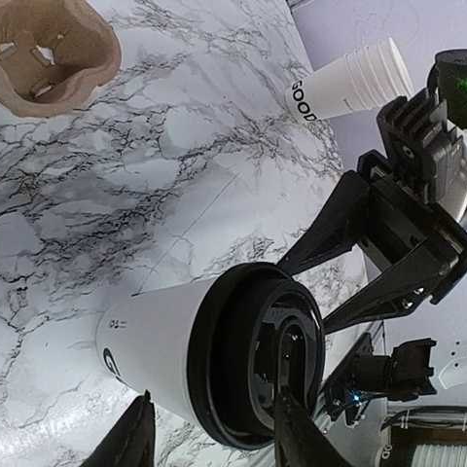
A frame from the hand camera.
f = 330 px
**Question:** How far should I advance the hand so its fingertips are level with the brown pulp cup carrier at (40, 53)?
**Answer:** roughly 0.170 metres

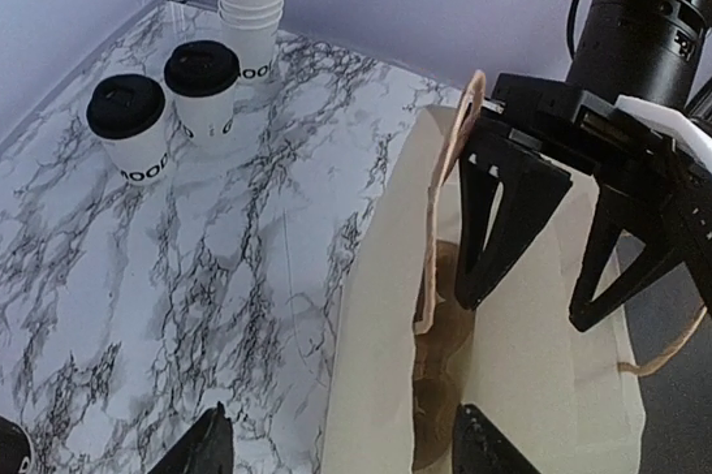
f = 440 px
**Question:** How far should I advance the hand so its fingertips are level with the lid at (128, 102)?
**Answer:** roughly 0.361 metres

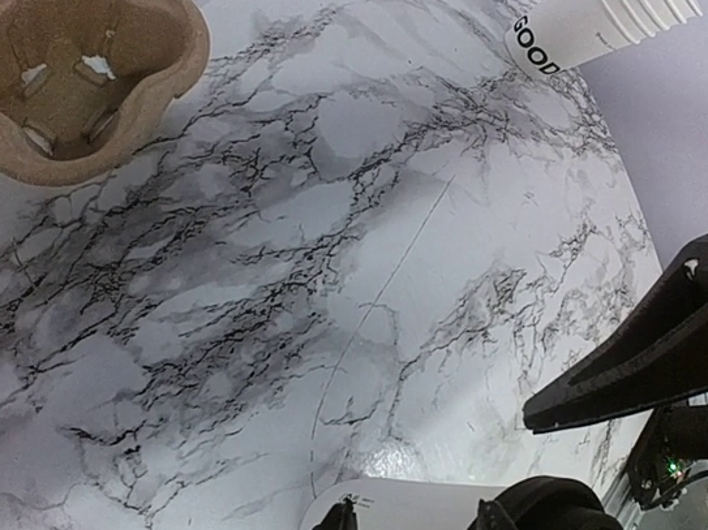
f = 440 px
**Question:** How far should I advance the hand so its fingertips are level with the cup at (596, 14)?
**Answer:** roughly 0.304 metres

